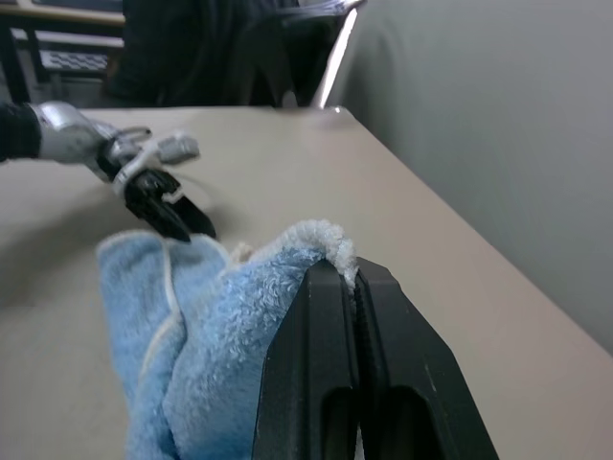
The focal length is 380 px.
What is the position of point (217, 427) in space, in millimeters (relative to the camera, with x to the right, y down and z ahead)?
(-24, 57, 108)

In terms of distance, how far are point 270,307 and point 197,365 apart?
0.030 meters

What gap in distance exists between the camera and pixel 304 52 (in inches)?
32.89

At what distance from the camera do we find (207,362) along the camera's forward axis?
10.2 cm

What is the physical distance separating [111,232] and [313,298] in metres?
0.428

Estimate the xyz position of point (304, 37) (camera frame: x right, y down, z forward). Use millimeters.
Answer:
(7, -412, 810)

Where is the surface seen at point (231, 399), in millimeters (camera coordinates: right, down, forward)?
(-19, 46, 101)

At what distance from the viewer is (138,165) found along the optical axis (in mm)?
419

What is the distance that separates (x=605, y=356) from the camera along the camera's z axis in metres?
0.495

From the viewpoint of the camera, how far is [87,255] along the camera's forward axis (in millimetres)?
408

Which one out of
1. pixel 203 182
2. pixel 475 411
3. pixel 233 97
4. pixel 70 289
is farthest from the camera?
pixel 233 97

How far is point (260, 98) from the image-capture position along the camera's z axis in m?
0.831

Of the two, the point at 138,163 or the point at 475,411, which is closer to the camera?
the point at 475,411

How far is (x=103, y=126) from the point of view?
440 millimetres

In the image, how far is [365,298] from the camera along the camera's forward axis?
75mm

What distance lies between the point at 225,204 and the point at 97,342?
0.241 meters

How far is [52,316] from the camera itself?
1.149 ft

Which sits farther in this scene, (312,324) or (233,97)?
(233,97)

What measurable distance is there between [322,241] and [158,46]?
909 mm

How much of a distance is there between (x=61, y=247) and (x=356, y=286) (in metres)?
0.426

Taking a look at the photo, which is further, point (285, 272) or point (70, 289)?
point (70, 289)

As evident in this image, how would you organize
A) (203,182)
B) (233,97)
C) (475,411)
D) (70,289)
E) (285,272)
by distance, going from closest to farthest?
(475,411) → (285,272) → (70,289) → (203,182) → (233,97)

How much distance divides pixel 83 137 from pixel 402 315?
17.32 inches
